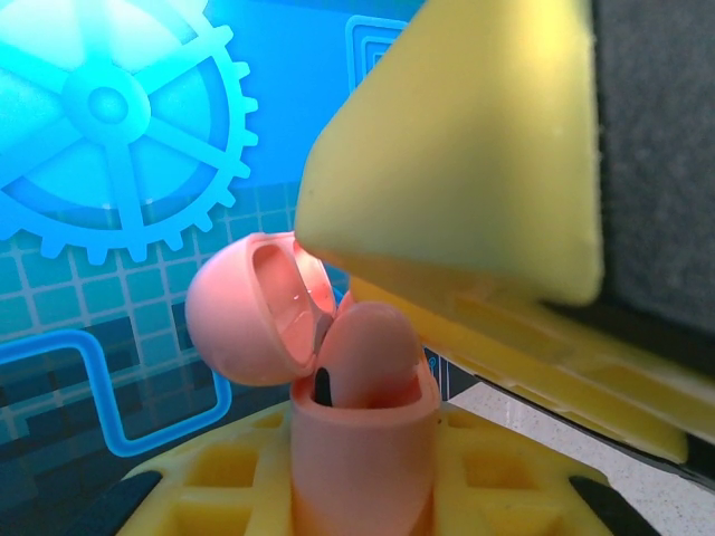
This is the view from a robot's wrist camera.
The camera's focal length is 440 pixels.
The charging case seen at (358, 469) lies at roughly 57 millimetres from the camera.
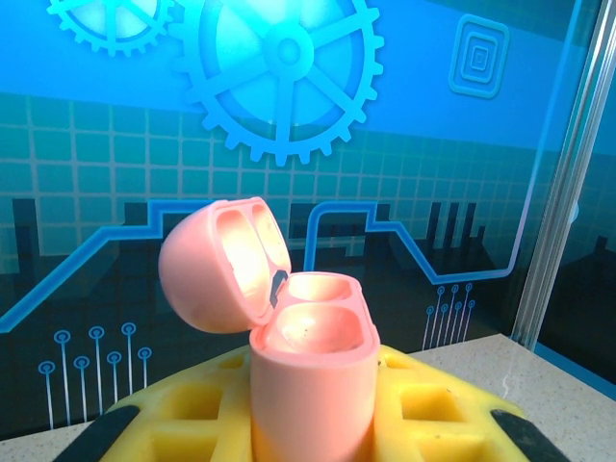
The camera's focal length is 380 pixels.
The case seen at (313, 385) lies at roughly 53 millimetres from the camera.
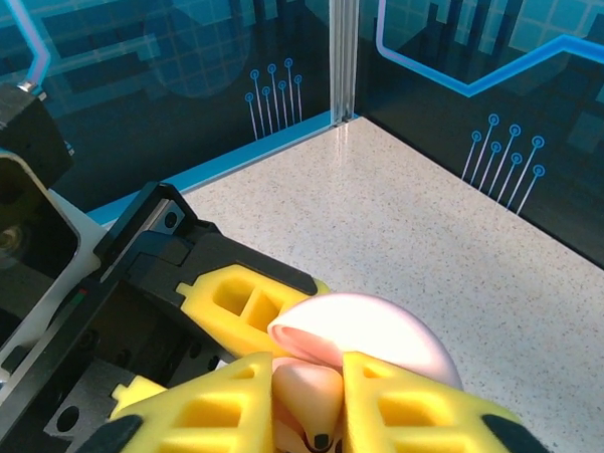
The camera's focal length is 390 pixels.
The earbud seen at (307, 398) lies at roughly 86 millimetres from the camera.
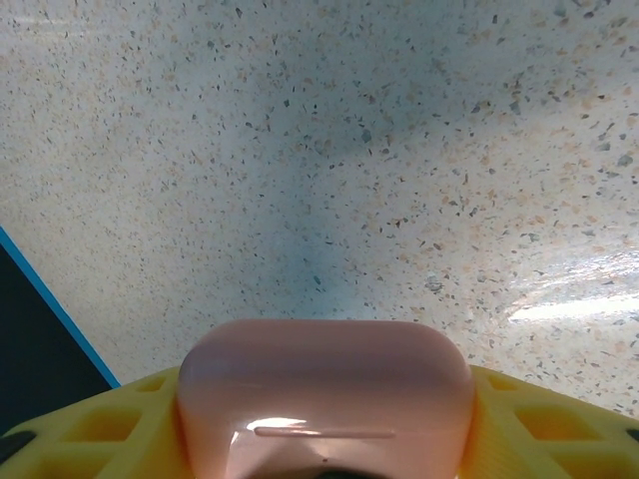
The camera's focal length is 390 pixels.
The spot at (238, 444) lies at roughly 72 millimetres from the camera.
